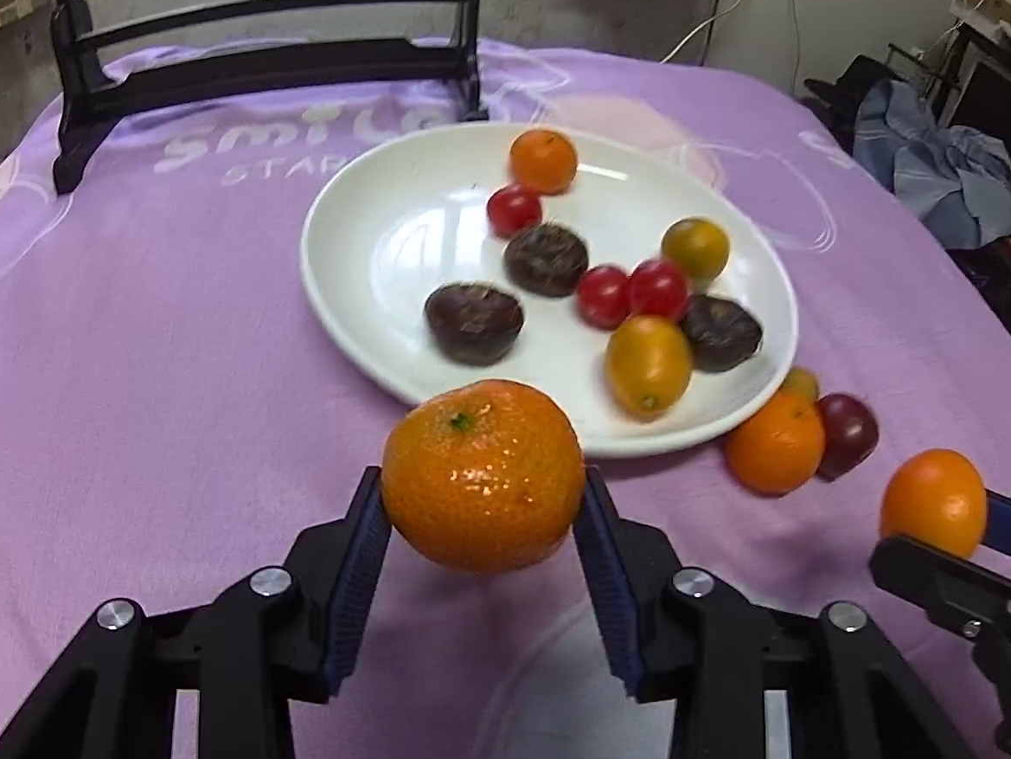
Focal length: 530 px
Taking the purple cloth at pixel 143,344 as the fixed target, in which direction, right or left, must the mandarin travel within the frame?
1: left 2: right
1
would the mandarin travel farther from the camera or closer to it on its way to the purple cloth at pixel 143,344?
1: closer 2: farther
2
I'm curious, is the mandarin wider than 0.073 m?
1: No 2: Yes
1
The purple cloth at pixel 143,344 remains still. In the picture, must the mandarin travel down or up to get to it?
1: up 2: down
1
